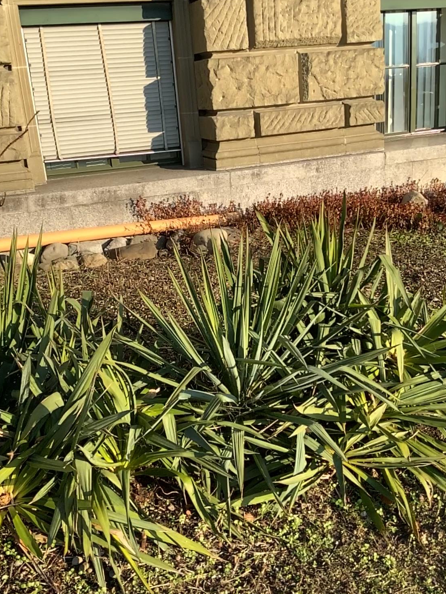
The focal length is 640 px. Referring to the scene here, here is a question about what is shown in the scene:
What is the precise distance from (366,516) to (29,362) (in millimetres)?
1265

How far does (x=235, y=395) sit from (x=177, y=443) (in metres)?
0.31

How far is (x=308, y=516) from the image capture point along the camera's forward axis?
85.2 inches

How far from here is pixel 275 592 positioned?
188 cm

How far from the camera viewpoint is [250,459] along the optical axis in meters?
2.42

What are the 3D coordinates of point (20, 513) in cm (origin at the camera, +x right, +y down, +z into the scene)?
(-63, 67, 201)

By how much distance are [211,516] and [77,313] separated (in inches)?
32.0

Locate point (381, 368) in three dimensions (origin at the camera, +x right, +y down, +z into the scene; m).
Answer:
(0.60, 0.27, 2.45)

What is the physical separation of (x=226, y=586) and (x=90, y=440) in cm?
63

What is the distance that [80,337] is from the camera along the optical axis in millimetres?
2106

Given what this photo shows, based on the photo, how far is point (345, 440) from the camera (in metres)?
2.36

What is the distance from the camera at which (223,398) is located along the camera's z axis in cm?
228

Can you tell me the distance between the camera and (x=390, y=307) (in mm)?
2601

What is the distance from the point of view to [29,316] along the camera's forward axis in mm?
2303

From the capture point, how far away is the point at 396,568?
197 centimetres

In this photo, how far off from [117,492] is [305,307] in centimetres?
101

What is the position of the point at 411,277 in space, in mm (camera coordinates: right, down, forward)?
(1253, -131, 4254)
